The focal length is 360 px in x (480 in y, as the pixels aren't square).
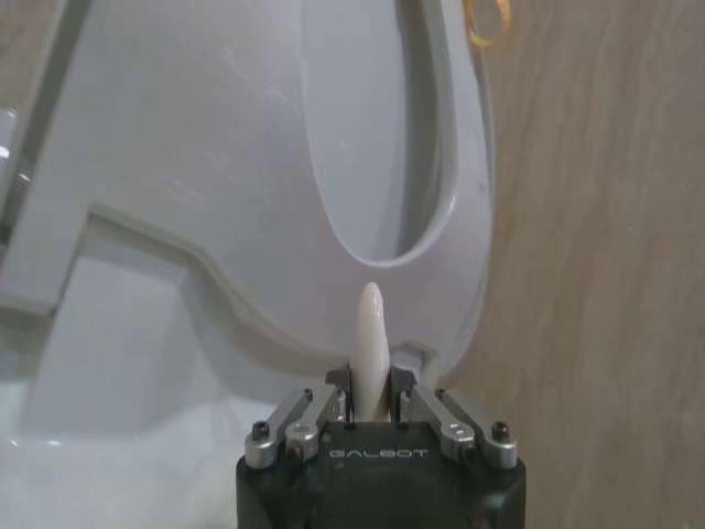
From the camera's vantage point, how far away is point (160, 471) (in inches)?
7.96

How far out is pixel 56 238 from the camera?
163 millimetres

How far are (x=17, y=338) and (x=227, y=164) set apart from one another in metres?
0.120

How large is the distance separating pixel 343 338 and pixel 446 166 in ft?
0.567

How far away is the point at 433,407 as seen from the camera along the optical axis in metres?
0.141

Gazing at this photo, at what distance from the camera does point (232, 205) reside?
206 mm

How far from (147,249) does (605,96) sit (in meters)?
0.752

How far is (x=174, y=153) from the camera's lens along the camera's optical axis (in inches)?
7.13

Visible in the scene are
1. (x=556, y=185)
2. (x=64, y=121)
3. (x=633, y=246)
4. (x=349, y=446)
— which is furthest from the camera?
(x=556, y=185)

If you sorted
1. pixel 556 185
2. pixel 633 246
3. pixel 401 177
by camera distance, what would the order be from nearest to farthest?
1. pixel 401 177
2. pixel 633 246
3. pixel 556 185

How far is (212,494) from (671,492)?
57.2cm

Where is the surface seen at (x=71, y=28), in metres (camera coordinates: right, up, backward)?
(-0.115, 0.074, -0.146)

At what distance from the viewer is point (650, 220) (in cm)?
54.7

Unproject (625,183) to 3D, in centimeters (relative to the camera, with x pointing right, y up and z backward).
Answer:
(44.9, 10.5, -58.0)

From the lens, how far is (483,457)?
0.395 ft

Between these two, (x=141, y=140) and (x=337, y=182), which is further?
(x=337, y=182)

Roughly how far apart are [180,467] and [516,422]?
21.73 inches

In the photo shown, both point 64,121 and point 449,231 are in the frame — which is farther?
point 449,231

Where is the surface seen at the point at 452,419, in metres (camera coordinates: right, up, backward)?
(0.036, -0.042, -0.131)

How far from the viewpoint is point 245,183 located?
0.675 ft

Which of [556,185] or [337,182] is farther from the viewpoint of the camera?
[556,185]

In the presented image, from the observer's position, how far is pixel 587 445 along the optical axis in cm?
52.7

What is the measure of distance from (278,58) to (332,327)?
150 millimetres
